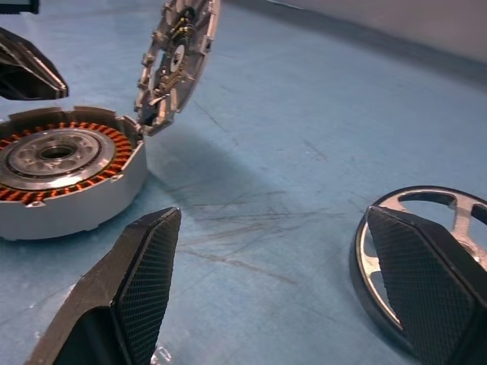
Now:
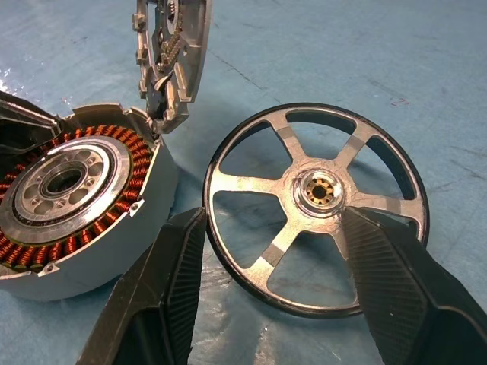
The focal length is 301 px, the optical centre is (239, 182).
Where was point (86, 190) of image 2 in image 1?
[74, 162]
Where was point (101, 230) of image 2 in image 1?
[81, 189]
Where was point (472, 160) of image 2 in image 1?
[362, 203]
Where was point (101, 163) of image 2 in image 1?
[90, 147]
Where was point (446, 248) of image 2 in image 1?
[333, 252]
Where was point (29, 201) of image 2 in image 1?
[22, 160]
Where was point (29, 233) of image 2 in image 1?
[18, 181]
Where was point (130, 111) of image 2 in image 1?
[122, 118]
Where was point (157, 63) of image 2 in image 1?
[154, 89]
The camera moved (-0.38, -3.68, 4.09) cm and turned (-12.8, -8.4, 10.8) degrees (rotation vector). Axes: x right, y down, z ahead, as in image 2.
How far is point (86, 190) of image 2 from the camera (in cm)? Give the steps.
Same point in image 1: (74, 162)
Lens distortion: small
Corrected for the turn = (74, 162) rotated by (12.8, 8.4, -10.8) degrees = (117, 123)
Parallax in y = 123 - 190 = -67 px
Pixels from centre = 123 - 182 = -59 px
Depth = (focal length × move down - pixels from centre × move ahead) / parallax = (301 × (-3.68) - (-59) × 4.09) / (-67) = (-1107.68 - (-241.31)) / (-67) = -866.37 / (-67) = 12.9 cm
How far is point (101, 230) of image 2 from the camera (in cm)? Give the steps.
Same point in image 1: (81, 189)
Lens distortion: small
Corrected for the turn = (81, 189) rotated by (12.8, 8.4, -10.8) degrees = (130, 147)
Parallax in y = 147 - 230 = -83 px
Pixels from centre = 147 - 182 = -35 px
Depth = (focal length × move down - pixels from centre × move ahead) / parallax = (301 × (-3.68) - (-35) × 4.09) / (-83) = (-1107.68 - (-143.15)) / (-83) = -964.53 / (-83) = 11.6 cm
